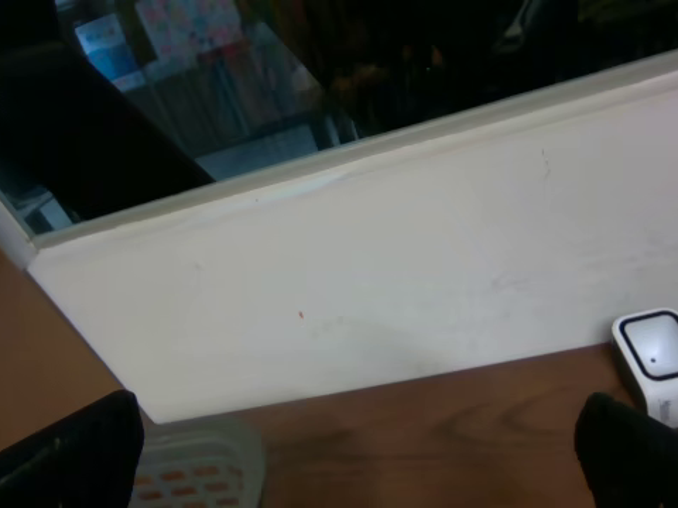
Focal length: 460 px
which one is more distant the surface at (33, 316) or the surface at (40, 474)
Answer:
The surface at (33, 316)
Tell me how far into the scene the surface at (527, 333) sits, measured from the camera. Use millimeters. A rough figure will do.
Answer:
657 millimeters
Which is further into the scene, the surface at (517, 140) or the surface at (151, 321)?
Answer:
The surface at (151, 321)
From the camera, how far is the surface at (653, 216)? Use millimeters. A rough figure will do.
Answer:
549 millimeters
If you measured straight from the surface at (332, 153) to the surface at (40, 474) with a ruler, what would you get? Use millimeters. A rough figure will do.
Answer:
544 millimeters
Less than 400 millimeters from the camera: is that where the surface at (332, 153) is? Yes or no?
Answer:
No
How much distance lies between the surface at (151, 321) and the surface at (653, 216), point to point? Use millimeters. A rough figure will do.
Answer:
707 millimeters
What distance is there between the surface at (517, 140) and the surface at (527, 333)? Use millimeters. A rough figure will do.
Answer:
292 millimeters
